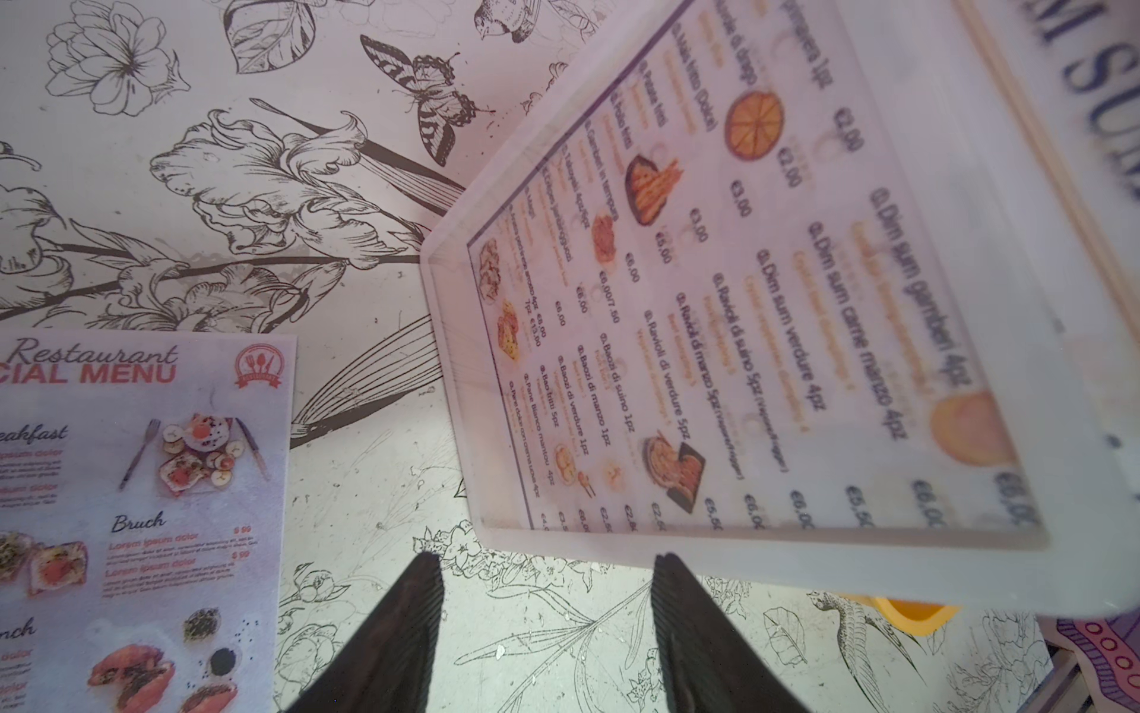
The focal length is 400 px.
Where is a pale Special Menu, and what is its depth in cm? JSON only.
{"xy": [742, 379], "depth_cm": 10.9}
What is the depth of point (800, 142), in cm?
9.5
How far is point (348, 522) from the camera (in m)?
0.20
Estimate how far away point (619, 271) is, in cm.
13.7
